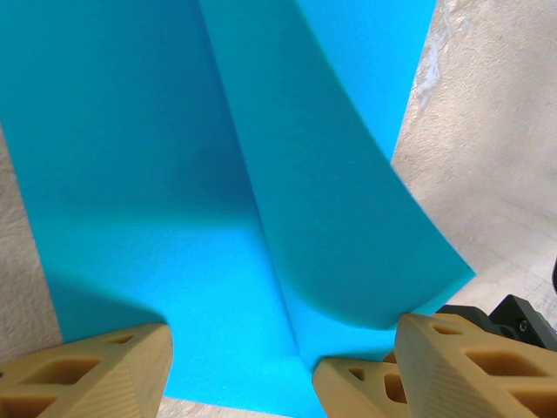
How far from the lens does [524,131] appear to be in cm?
15.9

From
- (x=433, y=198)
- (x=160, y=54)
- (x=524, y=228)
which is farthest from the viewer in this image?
(x=524, y=228)

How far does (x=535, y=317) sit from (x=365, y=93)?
0.427 feet

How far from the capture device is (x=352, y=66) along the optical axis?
3.21 inches

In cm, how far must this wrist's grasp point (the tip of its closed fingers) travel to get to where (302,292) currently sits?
1.3

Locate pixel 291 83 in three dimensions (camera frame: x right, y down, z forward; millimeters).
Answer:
(3, -26, 71)

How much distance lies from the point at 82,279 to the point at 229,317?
4.3cm

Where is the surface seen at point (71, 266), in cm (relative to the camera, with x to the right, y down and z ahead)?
(-4.2, 1.3, 7.0)

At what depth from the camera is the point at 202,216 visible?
7.9 cm

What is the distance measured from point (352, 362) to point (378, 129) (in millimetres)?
80

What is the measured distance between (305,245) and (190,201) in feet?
0.10

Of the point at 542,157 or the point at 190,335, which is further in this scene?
the point at 542,157

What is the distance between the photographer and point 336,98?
0.08m

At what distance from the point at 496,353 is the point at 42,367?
9.3 cm

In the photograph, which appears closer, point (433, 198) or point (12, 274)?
point (12, 274)

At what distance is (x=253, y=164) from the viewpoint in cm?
7.8

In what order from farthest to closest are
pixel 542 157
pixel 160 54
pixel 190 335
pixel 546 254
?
pixel 546 254, pixel 542 157, pixel 190 335, pixel 160 54

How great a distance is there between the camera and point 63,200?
0.209 ft

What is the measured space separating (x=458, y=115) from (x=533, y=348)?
0.274 feet

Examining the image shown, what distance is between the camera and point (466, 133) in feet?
0.43

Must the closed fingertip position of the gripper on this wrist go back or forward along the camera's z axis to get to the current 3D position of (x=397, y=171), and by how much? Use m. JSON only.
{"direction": "forward", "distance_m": 0.024}

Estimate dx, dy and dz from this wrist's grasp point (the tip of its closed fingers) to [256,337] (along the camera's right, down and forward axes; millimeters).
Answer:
(-7, 8, 17)

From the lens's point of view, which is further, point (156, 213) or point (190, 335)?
point (190, 335)

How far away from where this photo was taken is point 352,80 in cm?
8.3

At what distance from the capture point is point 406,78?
94mm

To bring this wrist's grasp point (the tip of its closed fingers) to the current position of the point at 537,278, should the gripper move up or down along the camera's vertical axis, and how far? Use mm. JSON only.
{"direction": "down", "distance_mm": 32}

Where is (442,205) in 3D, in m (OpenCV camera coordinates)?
(0.073, -0.001, 0.147)
